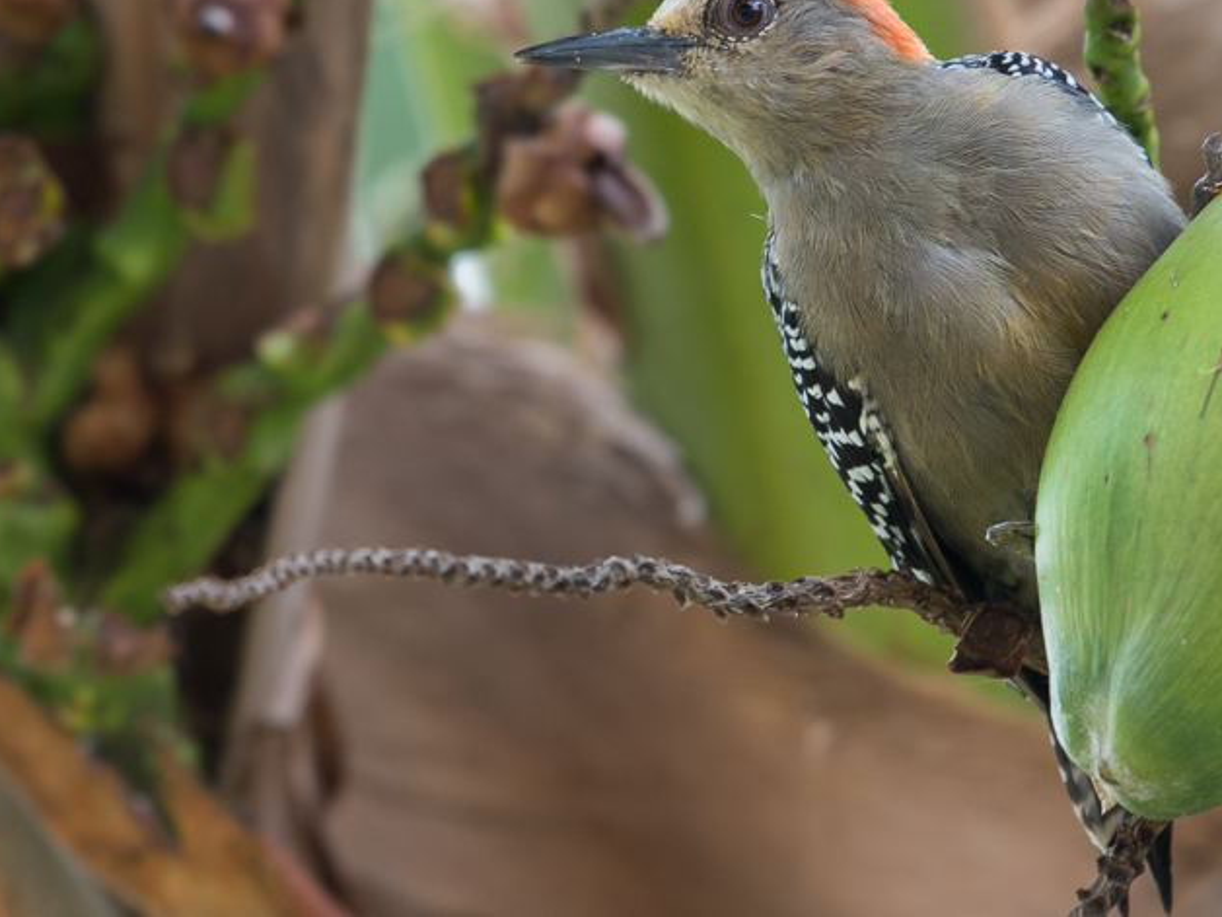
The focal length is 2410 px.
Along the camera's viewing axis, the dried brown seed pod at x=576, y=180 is 428 millimetres out.
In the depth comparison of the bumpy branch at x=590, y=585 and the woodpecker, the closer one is the bumpy branch.
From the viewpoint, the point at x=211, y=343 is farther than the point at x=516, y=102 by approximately 89 millimetres.
